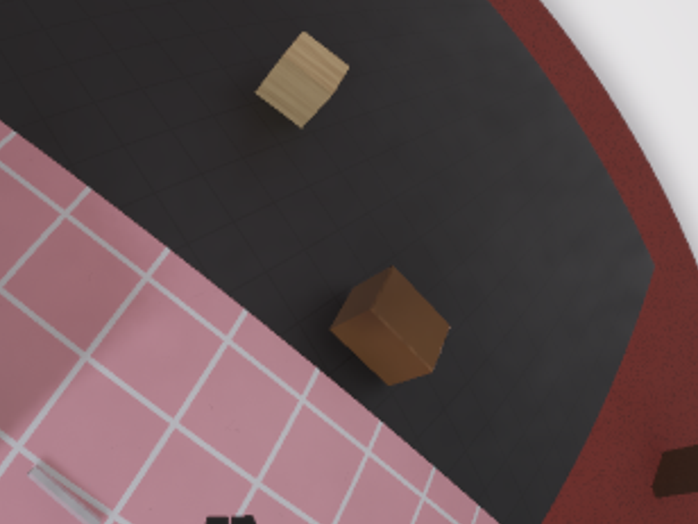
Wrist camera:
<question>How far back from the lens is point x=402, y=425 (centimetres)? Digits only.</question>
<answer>31.3</answer>
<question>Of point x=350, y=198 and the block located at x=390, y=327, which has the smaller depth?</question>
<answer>block located at x=390, y=327</answer>
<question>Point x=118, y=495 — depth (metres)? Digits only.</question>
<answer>0.199</answer>
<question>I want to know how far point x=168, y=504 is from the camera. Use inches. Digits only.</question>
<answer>8.3</answer>
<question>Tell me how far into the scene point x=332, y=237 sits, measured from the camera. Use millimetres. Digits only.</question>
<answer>334</answer>
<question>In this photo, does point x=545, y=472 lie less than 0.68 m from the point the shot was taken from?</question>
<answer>yes</answer>
